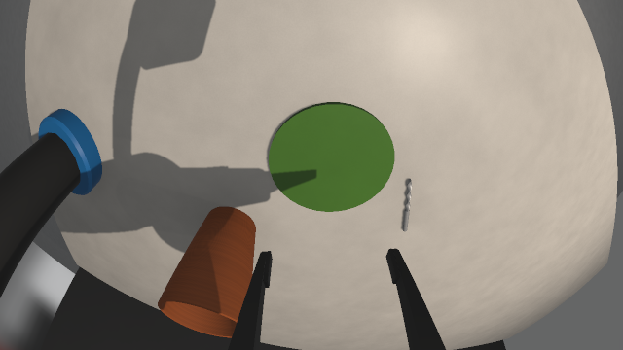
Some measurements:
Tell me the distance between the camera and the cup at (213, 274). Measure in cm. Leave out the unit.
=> 13.3
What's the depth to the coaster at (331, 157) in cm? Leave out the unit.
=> 15.9
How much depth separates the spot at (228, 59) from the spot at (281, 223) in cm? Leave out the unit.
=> 7.7
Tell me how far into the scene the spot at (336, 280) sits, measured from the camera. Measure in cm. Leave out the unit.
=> 25.8
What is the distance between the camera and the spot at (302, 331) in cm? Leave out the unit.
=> 37.2
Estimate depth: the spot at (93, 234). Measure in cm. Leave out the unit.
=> 23.6
